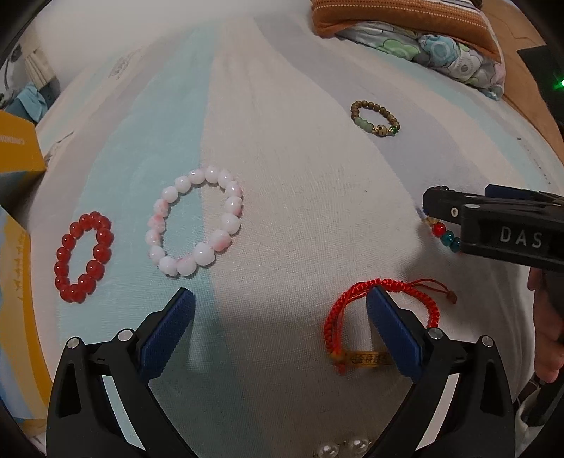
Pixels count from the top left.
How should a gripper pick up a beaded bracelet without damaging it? Pinch it gently by a few beads and lift slowly so the string isn't strained.
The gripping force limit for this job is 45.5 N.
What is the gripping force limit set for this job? 45.5 N
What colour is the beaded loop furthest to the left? Dark red
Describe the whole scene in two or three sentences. Several beaded and braided bracelets are spread out on a pale striped cloth. Black gripper fingers reach in from the bottom edge, and another black gripper held by a hand comes in from the right. Folded fabric sits at the top, and a yellow and blue object is at the left edge.
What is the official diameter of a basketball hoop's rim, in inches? 18 inches
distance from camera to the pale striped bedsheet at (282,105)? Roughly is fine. 21 centimeters
